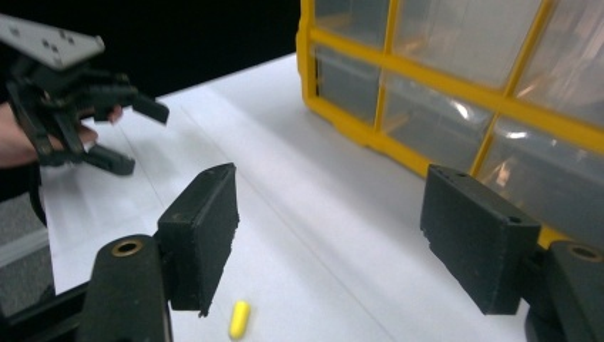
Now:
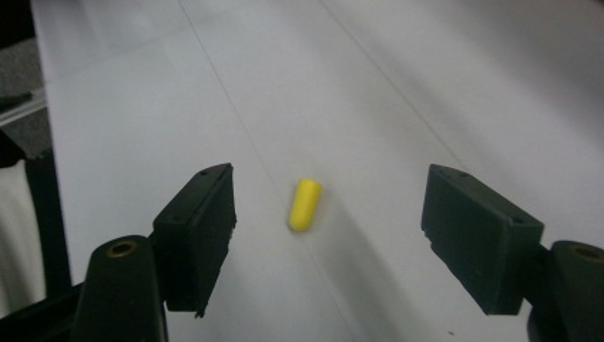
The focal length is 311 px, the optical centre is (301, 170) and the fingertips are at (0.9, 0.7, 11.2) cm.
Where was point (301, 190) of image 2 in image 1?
[237, 308]
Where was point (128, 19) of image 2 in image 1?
[117, 203]
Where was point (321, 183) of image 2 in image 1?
[250, 302]
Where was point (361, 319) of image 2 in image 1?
out of view
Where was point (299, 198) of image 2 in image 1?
[236, 314]
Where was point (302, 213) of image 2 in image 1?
[237, 324]
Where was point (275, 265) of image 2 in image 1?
out of view
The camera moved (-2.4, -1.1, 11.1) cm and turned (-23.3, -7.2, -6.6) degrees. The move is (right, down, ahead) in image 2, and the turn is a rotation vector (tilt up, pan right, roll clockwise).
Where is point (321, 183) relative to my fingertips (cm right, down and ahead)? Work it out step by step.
Same point in image 1: (250, 302)
Lens distortion: small
With the camera's turn undone = (250, 302) rotated by (23.3, 7.2, 6.6) degrees = (286, 164)
Shift in x = 286 − 321 = -35 px
Pixels from centre = 286 − 301 = -15 px
Depth = (focal length × move right − pixels from centre × move ahead) ÷ shift = (311 × (-2.4) − (-15) × 11.1) ÷ (-35) = (-746.4 − (-166.5)) ÷ (-35) = -579.9 ÷ (-35) = 16.6 cm
Right of the camera = (x − centre x) × depth ÷ focal length = (321 − 301) × 16.6 ÷ 311 = 1.1 cm
Down from the camera = (y − centre y) × depth ÷ focal length = (183 − 170) × 16.6 ÷ 311 = 0.7 cm
Offset = (right, down, depth) − fingertips = (1.1, 0.7, 16.6) − (0.9, 0.7, 11.2) = (0.2, 0.0, 5.4) cm
Between the fingers? no
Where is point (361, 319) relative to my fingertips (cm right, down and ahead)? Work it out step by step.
Same point in image 1: out of view, so can't triangulate
Depth by eye ≈ 13.5 cm
Right of the camera = (x − centre x) × depth ÷ focal length = (361 − 301) × 13.5 ÷ 311 = 2.6 cm
Down from the camera = (y − centre y) × depth ÷ focal length = (319 − 170) × 13.5 ÷ 311 = 6.5 cm
Offset = (right, down, depth) − fingertips = (2.6, 6.5, 13.5) − (0.9, 0.7, 11.2) = (1.7, 5.8, 2.3) cm
Between the fingers? no
